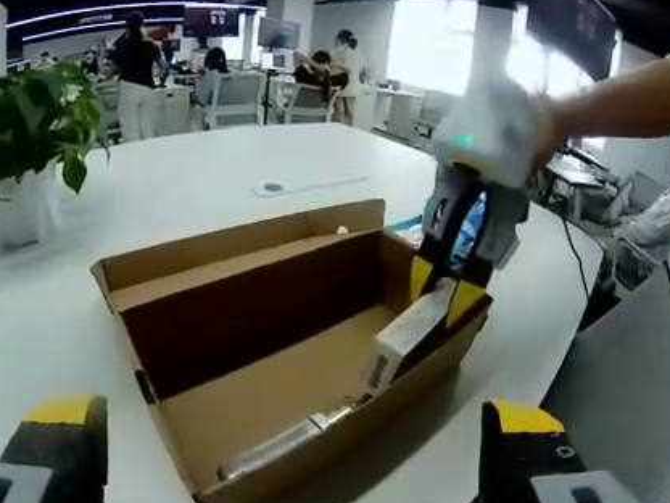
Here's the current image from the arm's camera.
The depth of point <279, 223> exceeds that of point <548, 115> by 26.9 cm.
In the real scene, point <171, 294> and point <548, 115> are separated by 32.7 cm, point to point.
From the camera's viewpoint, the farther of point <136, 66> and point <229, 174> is point <136, 66>.
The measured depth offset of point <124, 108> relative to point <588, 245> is 153.0 cm.
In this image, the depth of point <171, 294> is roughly 24.1 cm.
